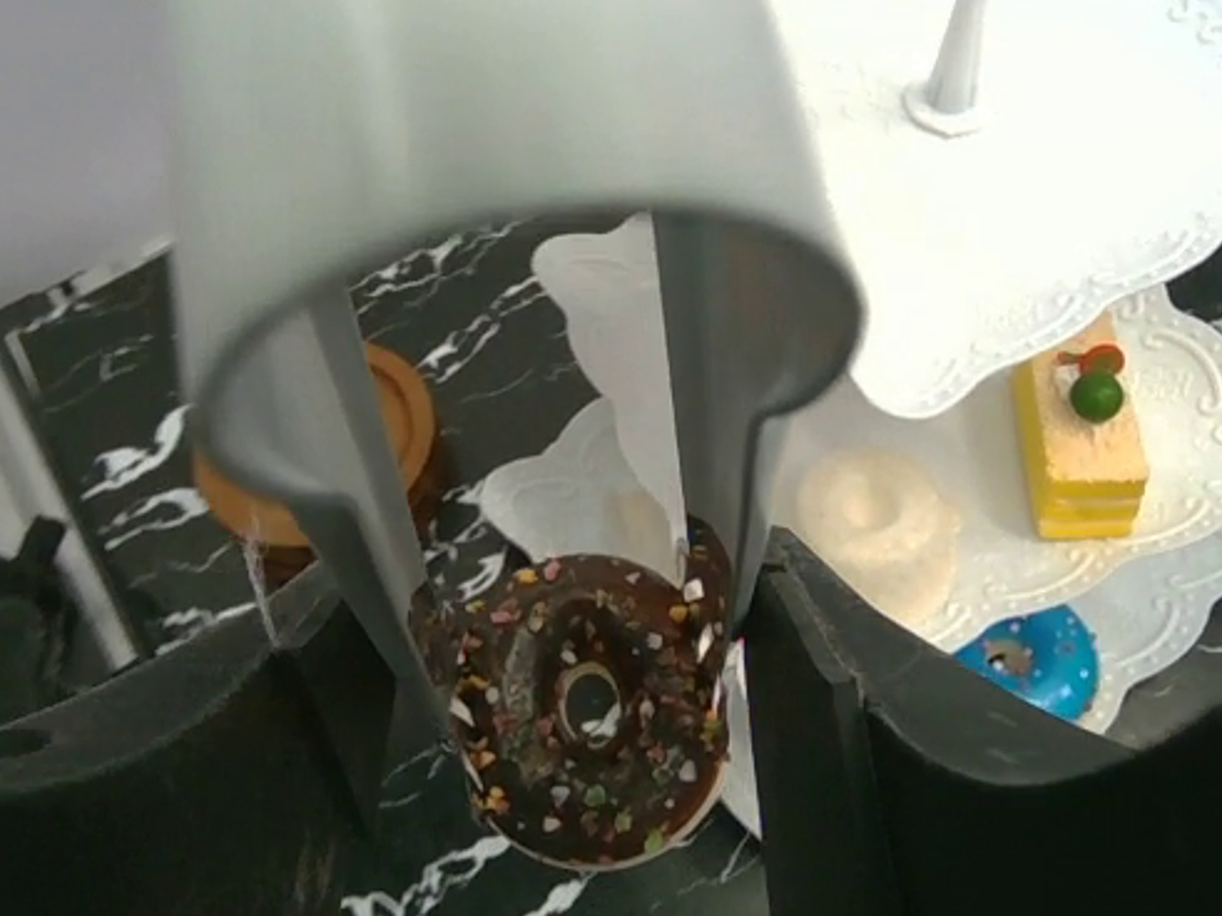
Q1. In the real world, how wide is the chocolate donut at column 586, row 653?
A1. 31 millimetres

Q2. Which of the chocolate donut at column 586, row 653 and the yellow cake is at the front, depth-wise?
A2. the chocolate donut

